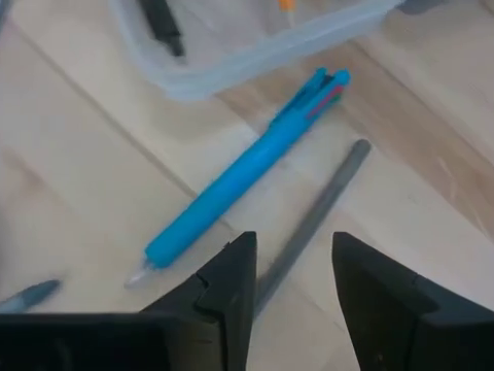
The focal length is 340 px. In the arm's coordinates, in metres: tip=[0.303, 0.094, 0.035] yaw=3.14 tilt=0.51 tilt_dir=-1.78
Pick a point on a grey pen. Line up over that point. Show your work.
Grey pen: at (314, 224)
Where the gripper would land: (272, 240)
Error right in the image: about 0.021 m
Error up in the image: about 0.009 m
Image right, in the arm's axes = (cos(yaw), sin(yaw)) = (cos(3.14), sin(3.14)) = (-1.000, 0.002)
Image up, in the arm's axes = (-sin(yaw), cos(yaw)) = (-0.002, -1.000)
Move = error right * image right + error up * image up = 0.021 * (-1.000, 0.002) + 0.009 * (-0.002, -1.000) = (-0.021, -0.009) m
Target = tip + move = (0.303, 0.094) + (-0.021, -0.009) = (0.282, 0.085) m
Distance to move = sqrt((-0.021)^2 + (-0.009)^2) = 0.023 m
Lined up before moving (within 0.02 m)? 0.023 >= 0.02, so no
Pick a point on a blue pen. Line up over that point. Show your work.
Blue pen: at (248, 177)
Where the gripper would land: (272, 240)
Error right in the image: about -0.012 m
Error up in the image: about 0.030 m
Image right, in the arm's axes = (cos(yaw), sin(yaw)) = (cos(3.14), sin(3.14)) = (-1.000, 0.002)
Image up, in the arm's axes = (-sin(yaw), cos(yaw)) = (-0.002, -1.000)
Move = error right * image right + error up * image up = -0.012 * (-1.000, 0.002) + 0.030 * (-0.002, -1.000) = (0.012, -0.030) m
Target = tip + move = (0.303, 0.094) + (0.012, -0.030) = (0.315, 0.064) m
Distance to move = sqrt(0.012^2 + (-0.030)^2) = 0.032 m
Lined up before moving (within 0.02 m)? 0.032 >= 0.02, so no
